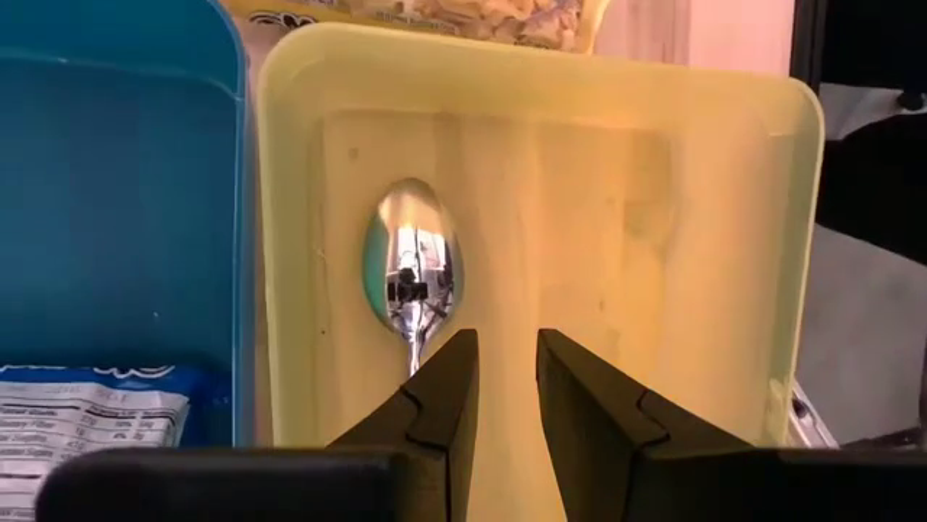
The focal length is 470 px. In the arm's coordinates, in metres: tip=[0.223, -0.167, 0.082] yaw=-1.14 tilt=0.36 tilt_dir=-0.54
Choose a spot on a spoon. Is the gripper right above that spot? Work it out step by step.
Spoon: pixel (413, 276)
Going straight down, the gripper lands at: (437, 288)
Offset right in the picture ≈ -0.009 m
Offset up in the picture ≈ 0.005 m
Picture right, in the arm's axes = (cos(yaw), sin(yaw)) = (cos(-1.14), sin(-1.14)) = (0.418, -0.909)
Picture up, in the arm's axes = (-sin(yaw), cos(yaw)) = (0.909, 0.418)
Move = offset right · picture right + offset up · picture up = -0.009 · (0.418, -0.909) + 0.005 · (0.909, 0.418) = (0.001, 0.010) m
New position = tip + move = (0.223, -0.167) + (0.001, 0.010) = (0.224, -0.157) m
Length of the move = √(0.001² + 0.010²) = 0.010 m
Lined up (within 0.02 m)? 0.010 < 0.02, so yes
